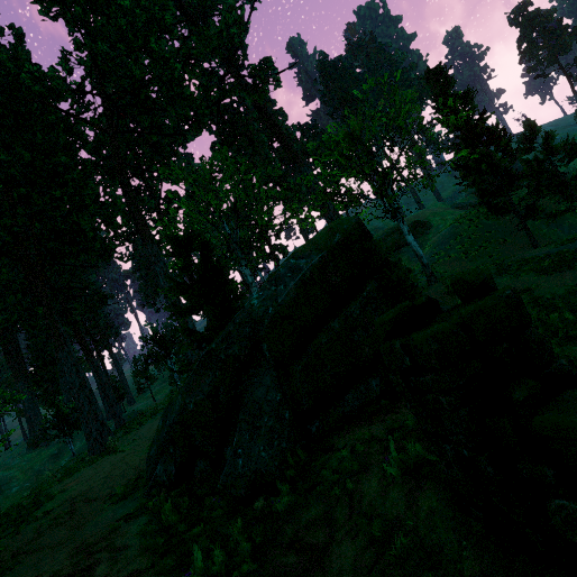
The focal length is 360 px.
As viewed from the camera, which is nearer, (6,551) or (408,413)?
(408,413)

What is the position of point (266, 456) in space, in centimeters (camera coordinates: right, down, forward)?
(-45, 337, 738)

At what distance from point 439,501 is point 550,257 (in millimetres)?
13090

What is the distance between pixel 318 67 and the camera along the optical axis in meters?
56.4

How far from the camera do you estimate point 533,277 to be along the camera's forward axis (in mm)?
11771

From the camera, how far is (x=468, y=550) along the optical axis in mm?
3475

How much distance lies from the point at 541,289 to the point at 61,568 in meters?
13.8

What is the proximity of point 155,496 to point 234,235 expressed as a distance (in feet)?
78.2

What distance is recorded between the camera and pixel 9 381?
66.2 meters

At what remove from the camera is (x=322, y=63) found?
188 ft

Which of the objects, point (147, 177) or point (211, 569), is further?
point (147, 177)

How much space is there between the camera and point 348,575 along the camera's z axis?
177 inches

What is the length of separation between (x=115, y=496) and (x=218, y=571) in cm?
706

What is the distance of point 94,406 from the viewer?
2239cm

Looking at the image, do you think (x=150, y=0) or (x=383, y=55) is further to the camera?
(x=383, y=55)

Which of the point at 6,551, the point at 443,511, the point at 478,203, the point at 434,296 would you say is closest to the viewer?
the point at 443,511

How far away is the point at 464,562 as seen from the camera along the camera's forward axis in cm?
344

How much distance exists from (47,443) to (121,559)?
4143cm

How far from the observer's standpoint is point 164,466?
9.08 m

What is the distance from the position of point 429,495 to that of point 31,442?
58.5m

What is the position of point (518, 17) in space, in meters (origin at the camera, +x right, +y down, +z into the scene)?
(38.01, -45.11, 58.76)

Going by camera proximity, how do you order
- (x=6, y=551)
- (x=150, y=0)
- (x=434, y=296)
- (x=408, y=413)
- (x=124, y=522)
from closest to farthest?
(x=408, y=413) < (x=124, y=522) < (x=6, y=551) < (x=434, y=296) < (x=150, y=0)

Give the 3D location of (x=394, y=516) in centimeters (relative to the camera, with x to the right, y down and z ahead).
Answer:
(128, 277, 449)
